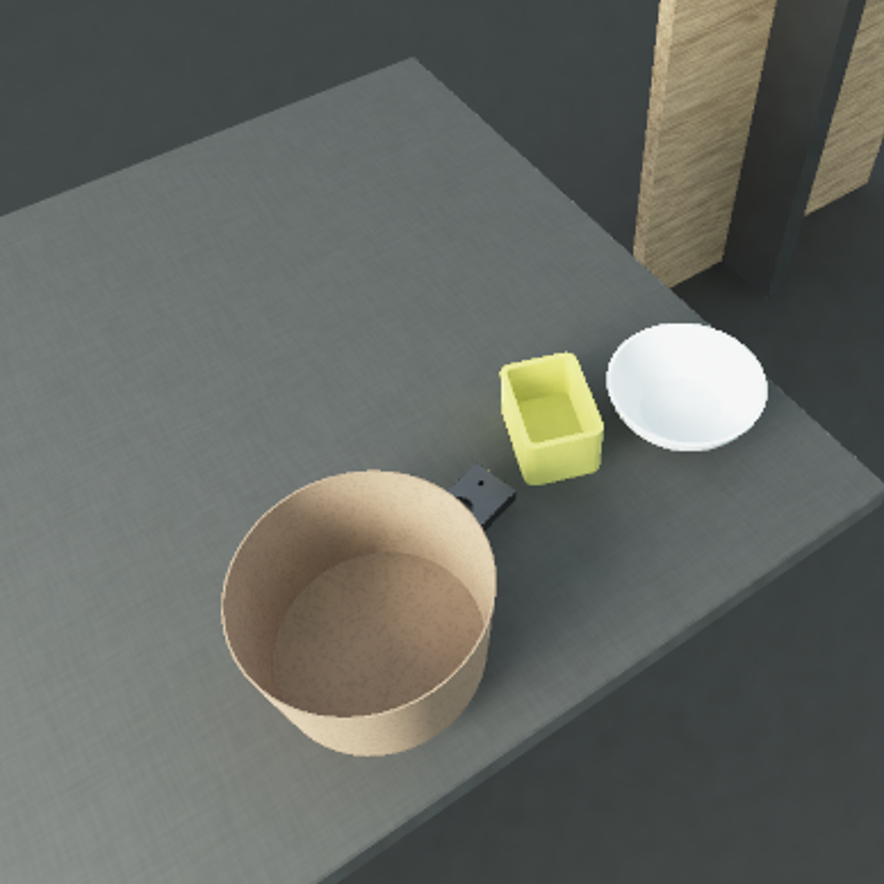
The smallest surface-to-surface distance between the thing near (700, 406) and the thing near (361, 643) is 17.0 cm.
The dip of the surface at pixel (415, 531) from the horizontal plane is 84°.
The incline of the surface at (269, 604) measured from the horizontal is 84°.
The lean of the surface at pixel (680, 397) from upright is 90°.
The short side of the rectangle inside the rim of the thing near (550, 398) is 5.4 cm.
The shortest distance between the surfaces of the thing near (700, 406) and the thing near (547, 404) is 1.7 cm.
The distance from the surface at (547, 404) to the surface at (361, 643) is 25.5 cm.
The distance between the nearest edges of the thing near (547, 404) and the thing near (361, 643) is 9.3 cm.
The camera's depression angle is 54°.
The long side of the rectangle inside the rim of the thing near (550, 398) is 7.7 cm.
